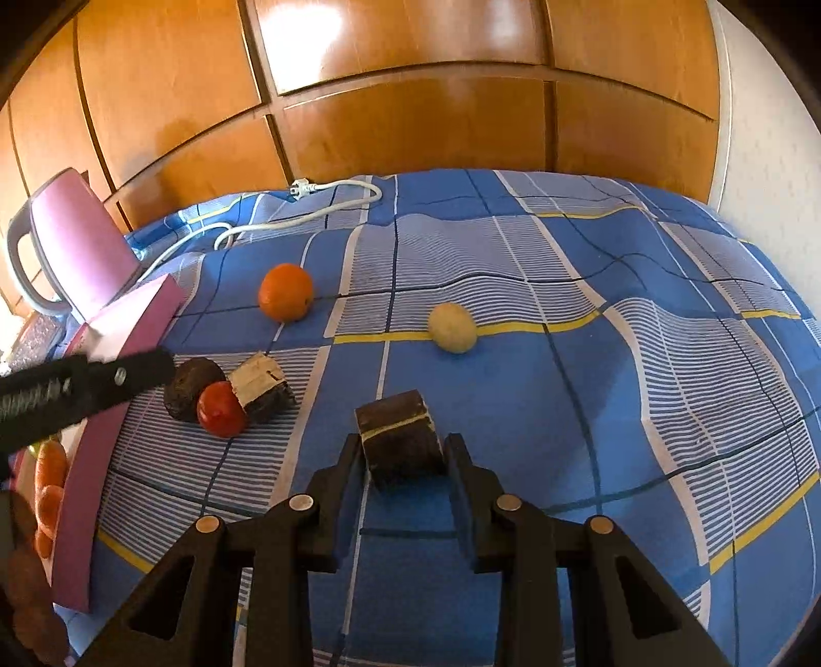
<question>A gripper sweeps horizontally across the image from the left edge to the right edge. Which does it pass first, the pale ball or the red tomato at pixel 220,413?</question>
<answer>the red tomato</answer>
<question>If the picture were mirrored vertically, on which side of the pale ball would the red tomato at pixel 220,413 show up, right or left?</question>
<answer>left</answer>
